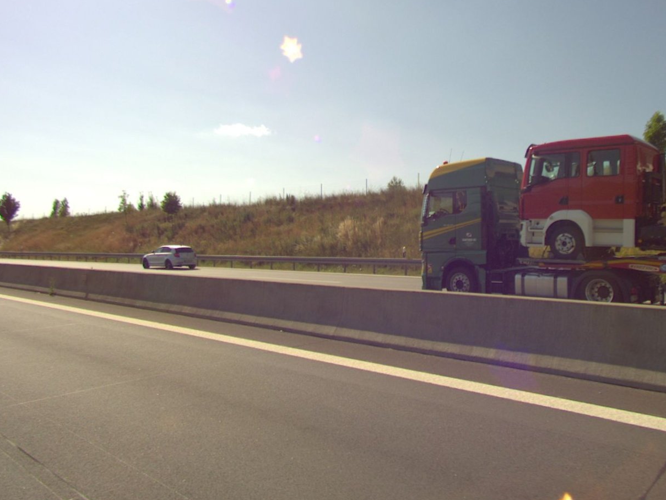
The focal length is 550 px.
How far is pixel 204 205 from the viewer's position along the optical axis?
5832cm

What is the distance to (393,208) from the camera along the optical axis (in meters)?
37.6

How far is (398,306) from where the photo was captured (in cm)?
758

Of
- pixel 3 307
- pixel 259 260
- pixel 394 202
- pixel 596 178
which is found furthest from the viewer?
pixel 394 202

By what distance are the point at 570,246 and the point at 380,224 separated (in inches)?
884

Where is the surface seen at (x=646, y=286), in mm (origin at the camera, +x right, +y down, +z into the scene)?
(6517, 741, 10939)

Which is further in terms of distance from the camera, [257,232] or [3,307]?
[257,232]

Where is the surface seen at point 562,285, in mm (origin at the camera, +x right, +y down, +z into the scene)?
(5304, 808, 12346)

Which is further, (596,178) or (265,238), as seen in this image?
(265,238)

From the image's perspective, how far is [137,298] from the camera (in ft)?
42.4

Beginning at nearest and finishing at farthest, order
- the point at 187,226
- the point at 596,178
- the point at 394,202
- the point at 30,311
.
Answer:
1. the point at 596,178
2. the point at 30,311
3. the point at 394,202
4. the point at 187,226

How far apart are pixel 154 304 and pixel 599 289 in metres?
9.70

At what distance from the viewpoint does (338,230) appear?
37415 mm

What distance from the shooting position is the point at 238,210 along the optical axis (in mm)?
51059

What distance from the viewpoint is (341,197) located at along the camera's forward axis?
4302cm

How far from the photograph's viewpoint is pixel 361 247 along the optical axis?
111 ft

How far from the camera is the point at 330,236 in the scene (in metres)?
36.2

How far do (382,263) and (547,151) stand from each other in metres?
14.5

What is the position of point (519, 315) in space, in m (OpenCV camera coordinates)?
(2.19, 0.75, 6.32)

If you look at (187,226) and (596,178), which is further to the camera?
(187,226)

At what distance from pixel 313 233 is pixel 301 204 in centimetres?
769

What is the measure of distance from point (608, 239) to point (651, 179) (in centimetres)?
151

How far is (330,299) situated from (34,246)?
72.3 meters
